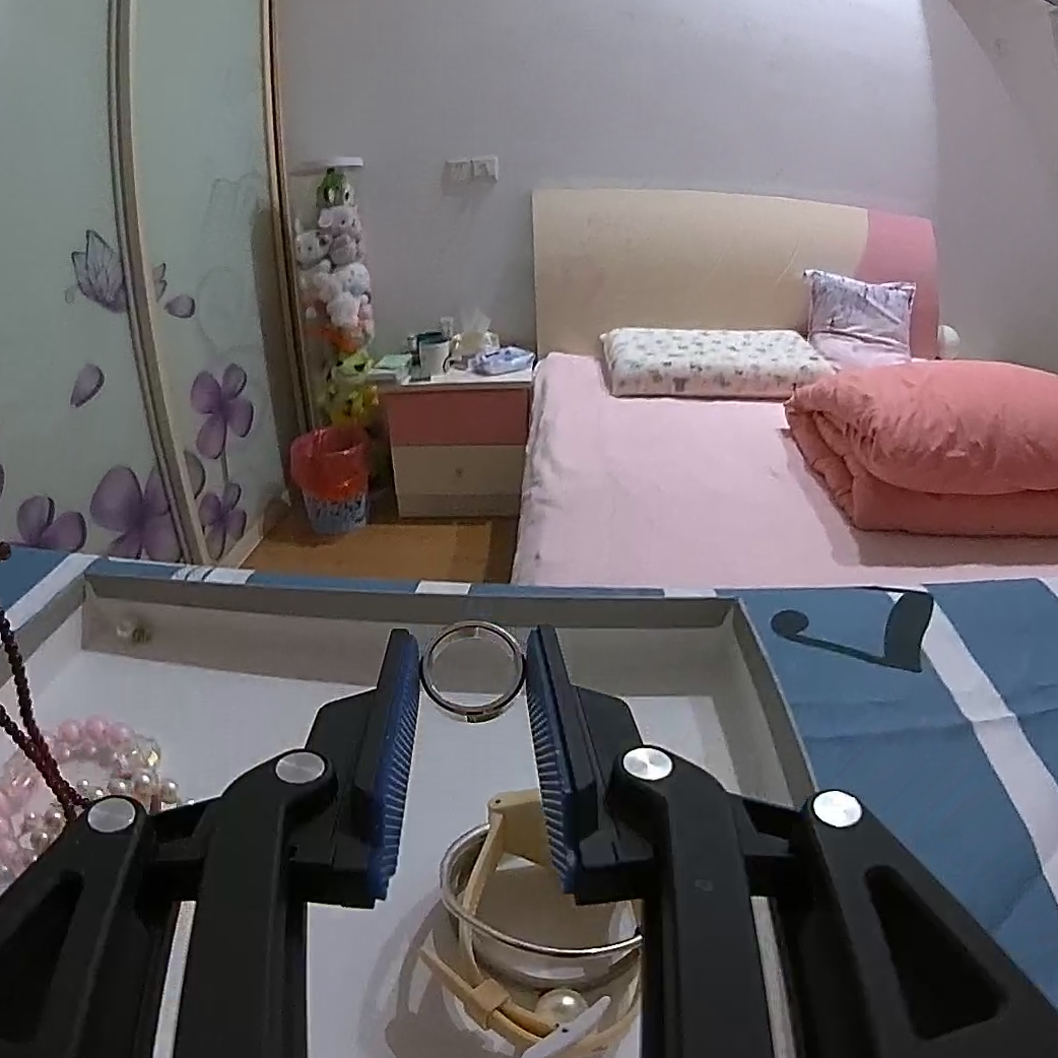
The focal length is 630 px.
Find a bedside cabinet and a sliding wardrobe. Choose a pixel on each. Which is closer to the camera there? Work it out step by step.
Bedside cabinet: pixel (458, 441), depth ~ 191.3 cm
Sliding wardrobe: pixel (15, 290), depth ~ 93.9 cm
Depths: 93.9 < 191.3
Closer to the camera: sliding wardrobe
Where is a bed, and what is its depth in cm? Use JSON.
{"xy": [678, 478], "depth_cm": 117.2}
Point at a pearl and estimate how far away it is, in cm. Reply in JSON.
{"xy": [554, 1012], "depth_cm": 10.5}
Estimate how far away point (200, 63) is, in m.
1.398
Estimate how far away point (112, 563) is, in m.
0.369
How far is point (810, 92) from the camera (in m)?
1.610
